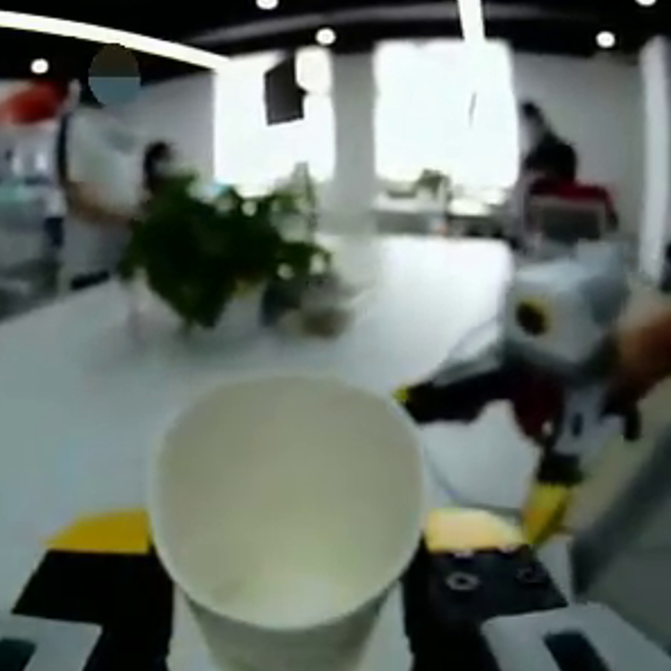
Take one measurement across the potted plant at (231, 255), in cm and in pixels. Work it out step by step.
Physical span ~ 38.4 cm
Endpoints: (127, 247), (328, 264)
Apparent span = sqrt((328 - 127)**2 + (264 - 247)**2) = 202 px
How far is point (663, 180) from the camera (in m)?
3.559
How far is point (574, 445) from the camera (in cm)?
26.2
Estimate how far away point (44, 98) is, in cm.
521.7
